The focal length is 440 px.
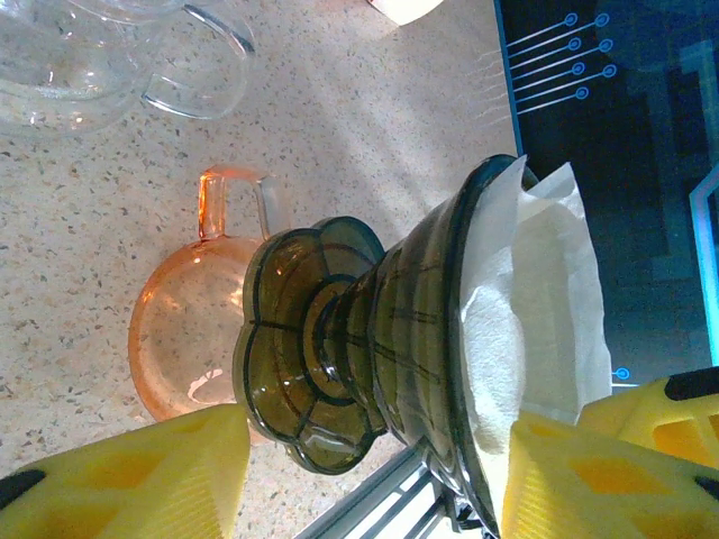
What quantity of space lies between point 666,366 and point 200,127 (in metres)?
0.687

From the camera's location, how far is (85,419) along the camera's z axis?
0.178 metres

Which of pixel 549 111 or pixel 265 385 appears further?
pixel 549 111

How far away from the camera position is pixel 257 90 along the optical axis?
0.890 feet

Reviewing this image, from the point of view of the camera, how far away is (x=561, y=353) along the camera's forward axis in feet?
0.511

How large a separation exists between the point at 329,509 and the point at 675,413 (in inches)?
9.07

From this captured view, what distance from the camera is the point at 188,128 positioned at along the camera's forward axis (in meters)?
0.231

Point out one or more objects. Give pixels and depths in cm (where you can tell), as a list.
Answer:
- clear glass jug (79, 56)
- white paper coffee filter (528, 327)
- dark olive glass dripper (372, 327)
- worktop (337, 134): 32.8 cm
- orange glass mug (179, 338)

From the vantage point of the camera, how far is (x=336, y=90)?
0.333 m

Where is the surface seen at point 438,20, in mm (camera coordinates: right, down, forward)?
(90, -280, 490)

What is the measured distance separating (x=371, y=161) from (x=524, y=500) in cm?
31.4

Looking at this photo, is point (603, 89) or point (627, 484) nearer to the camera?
point (627, 484)

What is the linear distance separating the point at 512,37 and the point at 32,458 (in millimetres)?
785

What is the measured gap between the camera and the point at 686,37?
0.566 meters

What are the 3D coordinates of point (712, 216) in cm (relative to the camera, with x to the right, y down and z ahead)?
(46.6, -7.0, 57.0)

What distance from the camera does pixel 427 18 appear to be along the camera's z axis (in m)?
0.467

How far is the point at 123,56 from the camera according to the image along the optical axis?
20.7 centimetres

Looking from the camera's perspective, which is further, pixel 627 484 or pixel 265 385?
pixel 265 385
